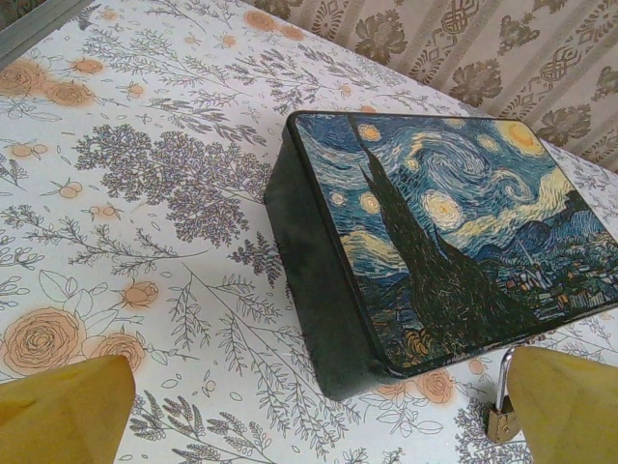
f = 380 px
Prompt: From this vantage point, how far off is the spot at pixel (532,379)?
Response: roughly 8.4 cm

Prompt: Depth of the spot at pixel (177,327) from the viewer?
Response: roughly 23.9 cm

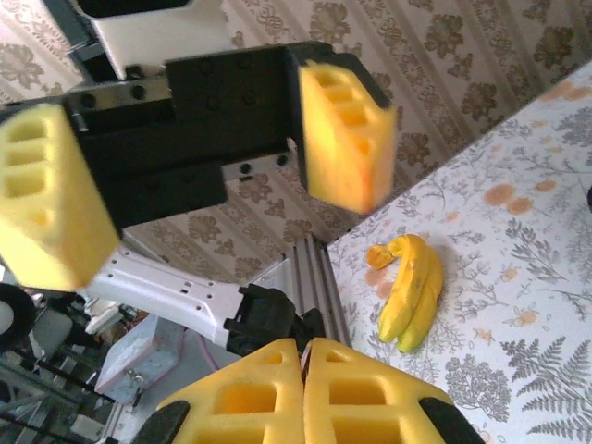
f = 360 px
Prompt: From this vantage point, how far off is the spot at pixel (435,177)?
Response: roughly 61.6 cm

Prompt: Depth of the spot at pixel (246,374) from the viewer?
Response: roughly 7.3 cm

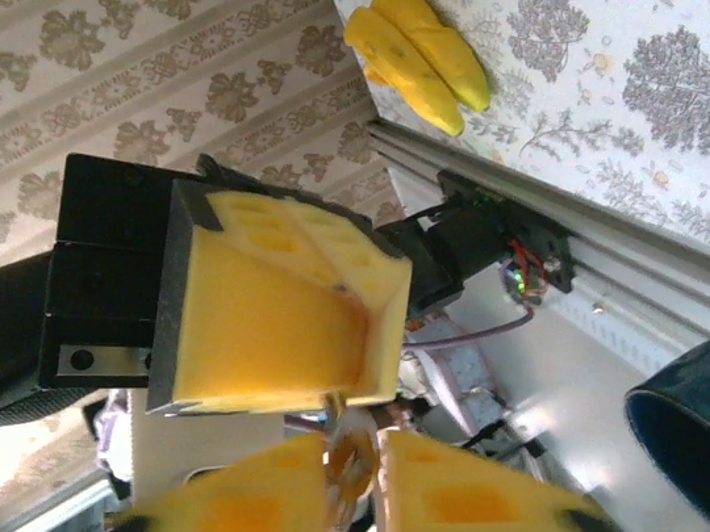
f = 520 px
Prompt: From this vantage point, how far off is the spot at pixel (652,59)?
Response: roughly 24.6 cm

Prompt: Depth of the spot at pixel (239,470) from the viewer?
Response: roughly 7.5 cm

